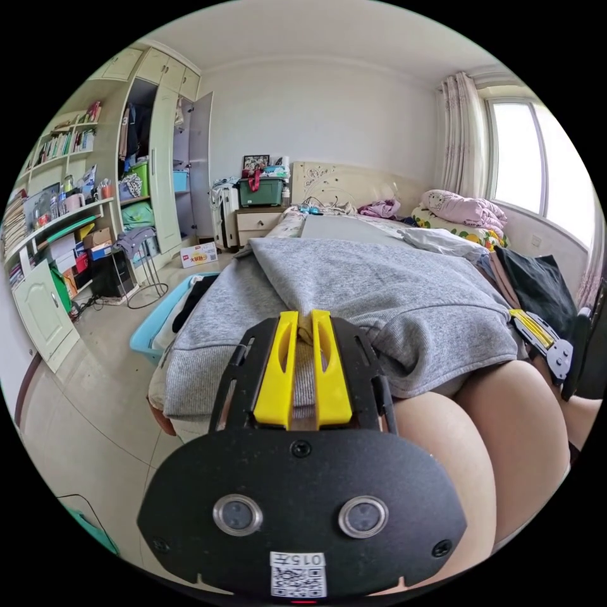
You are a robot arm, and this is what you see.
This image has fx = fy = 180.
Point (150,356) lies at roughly 44.2 centimetres from the camera.
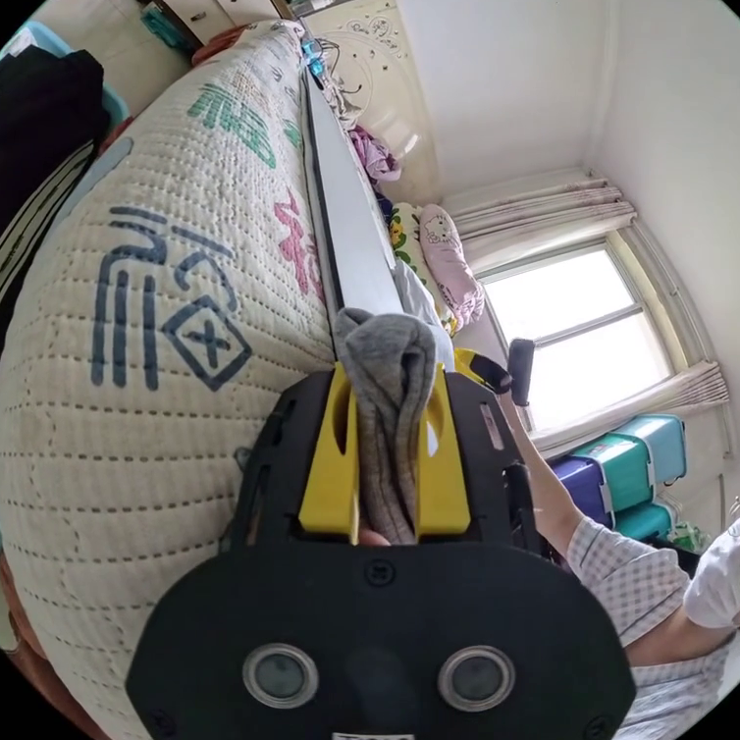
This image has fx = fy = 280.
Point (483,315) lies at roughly 225.2 centimetres from the camera.
